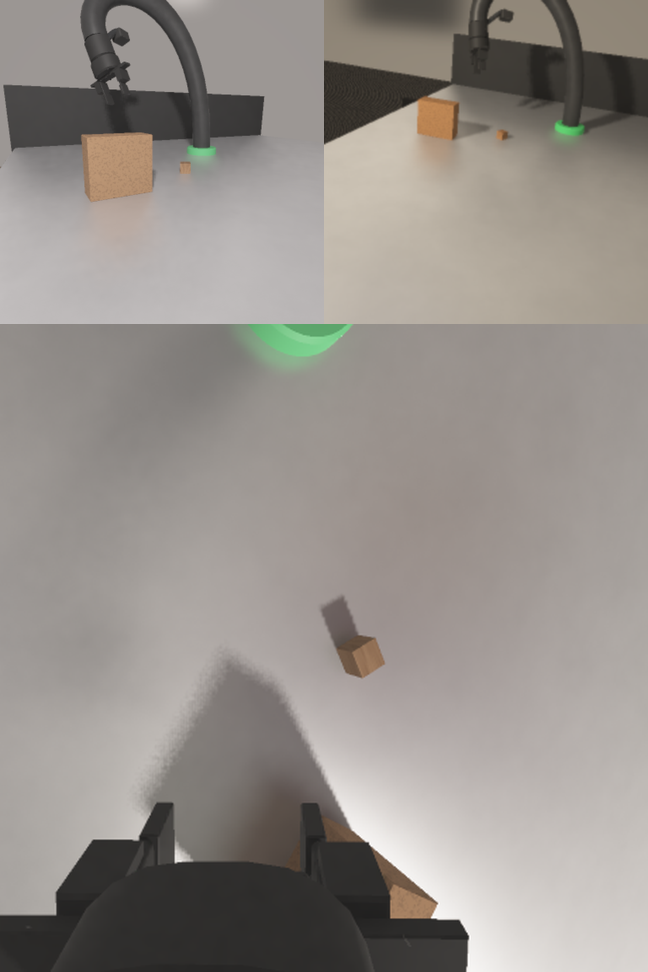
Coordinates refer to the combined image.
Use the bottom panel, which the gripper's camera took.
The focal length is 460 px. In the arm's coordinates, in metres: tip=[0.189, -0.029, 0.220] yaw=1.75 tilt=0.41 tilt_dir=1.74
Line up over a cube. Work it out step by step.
Cube: at (361, 655)
Going straight down, the gripper lands at: (157, 717)
Offset right in the image ≈ 0.142 m
Offset up in the image ≈ 0.036 m
Image right, in the arm's axes = (cos(yaw), sin(yaw)) = (cos(1.75), sin(1.75)) = (-0.178, 0.984)
Image up, in the arm's axes = (-sin(yaw), cos(yaw)) = (-0.984, -0.178)
Move = offset right * image right + offset up * image up = 0.142 * (-0.178, 0.984) + 0.036 * (-0.984, -0.178) = (-0.061, 0.133) m
New position = tip + move = (0.189, -0.029) + (-0.061, 0.133) = (0.128, 0.104) m
Distance to move = sqrt((-0.061)^2 + 0.133^2) = 0.146 m
Lined up before moving (within 0.02 m)? 0.146 >= 0.02, so no
